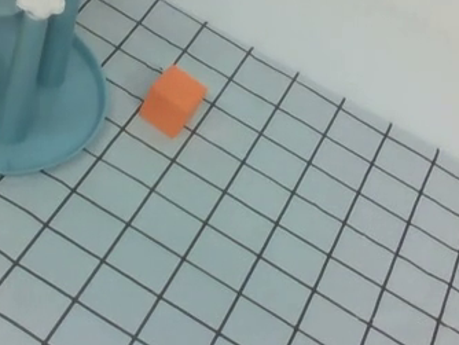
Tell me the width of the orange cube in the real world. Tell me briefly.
The orange cube has a width of 38 millimeters.

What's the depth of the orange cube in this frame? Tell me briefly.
The distance from the camera to the orange cube is 655 millimeters.

